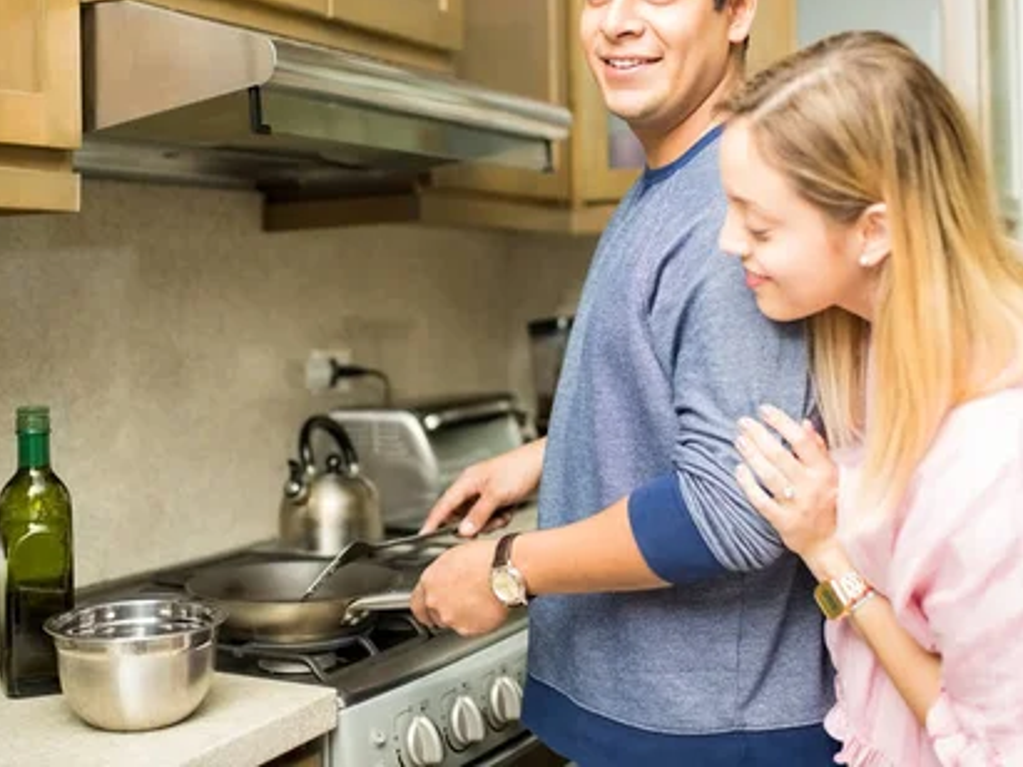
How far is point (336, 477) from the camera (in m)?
2.105
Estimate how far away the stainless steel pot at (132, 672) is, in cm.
134.0
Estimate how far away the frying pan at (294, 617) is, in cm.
164.3
